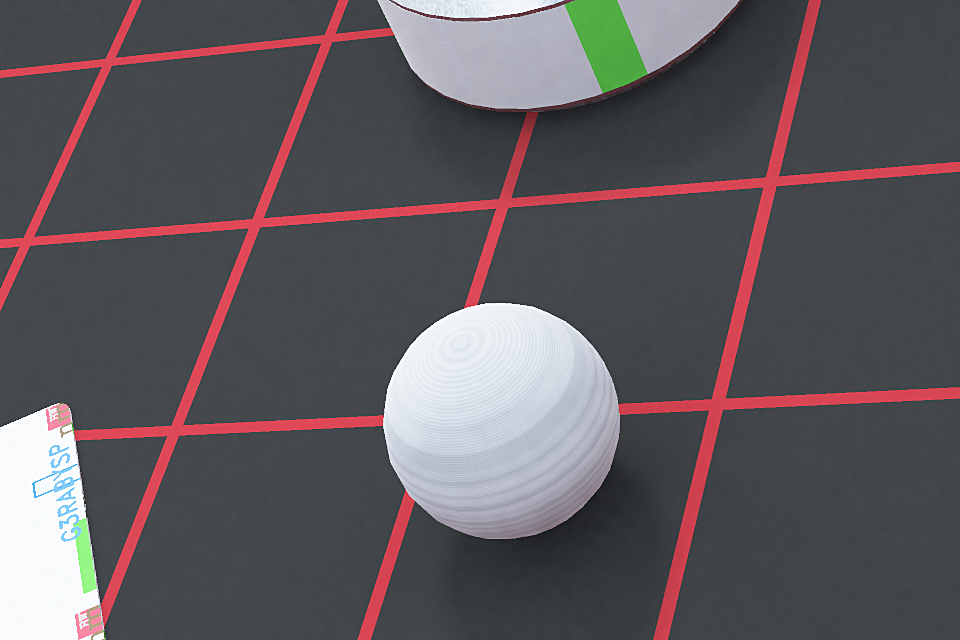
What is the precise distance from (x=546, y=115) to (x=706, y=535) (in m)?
0.129

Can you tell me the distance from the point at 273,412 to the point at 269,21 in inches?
5.01

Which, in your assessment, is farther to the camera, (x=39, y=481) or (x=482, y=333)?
(x=39, y=481)

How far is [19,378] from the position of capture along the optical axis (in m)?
0.623

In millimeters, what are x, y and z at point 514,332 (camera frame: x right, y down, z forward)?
(6, 2, 519)

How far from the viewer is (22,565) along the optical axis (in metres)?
0.582

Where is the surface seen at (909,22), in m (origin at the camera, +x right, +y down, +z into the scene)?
(0.088, -0.061, 0.602)

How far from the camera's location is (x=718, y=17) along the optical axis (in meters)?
0.614

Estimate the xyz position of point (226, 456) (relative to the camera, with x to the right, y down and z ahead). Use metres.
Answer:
(-0.050, 0.027, 0.584)

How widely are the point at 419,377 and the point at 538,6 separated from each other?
109 millimetres

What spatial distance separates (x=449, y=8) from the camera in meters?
0.604

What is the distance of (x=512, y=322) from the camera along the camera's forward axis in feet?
1.709

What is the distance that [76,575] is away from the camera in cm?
57.4

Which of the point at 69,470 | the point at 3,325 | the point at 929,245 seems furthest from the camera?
the point at 3,325

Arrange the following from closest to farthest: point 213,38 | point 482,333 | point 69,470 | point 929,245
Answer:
point 482,333, point 929,245, point 69,470, point 213,38

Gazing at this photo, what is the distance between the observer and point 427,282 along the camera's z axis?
0.598m

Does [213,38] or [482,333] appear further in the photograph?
[213,38]

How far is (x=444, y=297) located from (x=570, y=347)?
7.7 centimetres

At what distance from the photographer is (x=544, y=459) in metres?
0.513

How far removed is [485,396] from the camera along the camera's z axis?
0.512 metres

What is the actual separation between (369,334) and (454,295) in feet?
0.062

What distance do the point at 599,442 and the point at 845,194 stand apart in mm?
86
